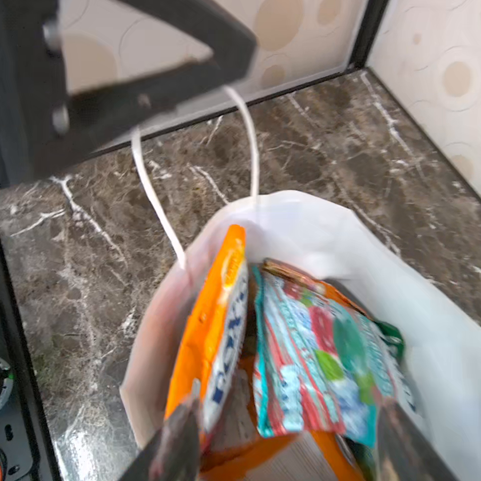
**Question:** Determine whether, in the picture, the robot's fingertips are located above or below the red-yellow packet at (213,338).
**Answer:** Below.

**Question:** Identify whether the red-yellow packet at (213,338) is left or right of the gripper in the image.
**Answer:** Left.

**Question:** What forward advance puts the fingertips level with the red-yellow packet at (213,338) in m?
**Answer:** About 0.08 metres.

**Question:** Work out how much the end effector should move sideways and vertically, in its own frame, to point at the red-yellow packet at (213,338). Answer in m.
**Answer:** 0.04 metres to the left; 0.05 metres down.

